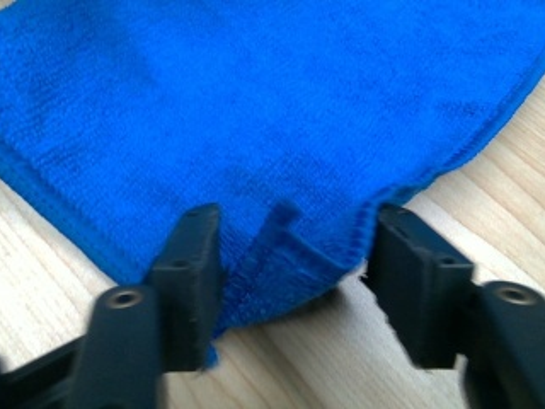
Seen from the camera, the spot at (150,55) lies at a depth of 12.9 cm.
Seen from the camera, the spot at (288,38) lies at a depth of 14.7 cm.
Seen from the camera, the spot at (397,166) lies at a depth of 12.3 cm.
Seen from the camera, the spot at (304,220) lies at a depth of 10.5 cm.
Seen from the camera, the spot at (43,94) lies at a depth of 11.2 cm.
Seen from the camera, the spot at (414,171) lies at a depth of 12.3 cm.
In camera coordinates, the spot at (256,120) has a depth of 12.3 cm.
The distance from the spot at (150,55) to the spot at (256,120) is 4.5 cm.
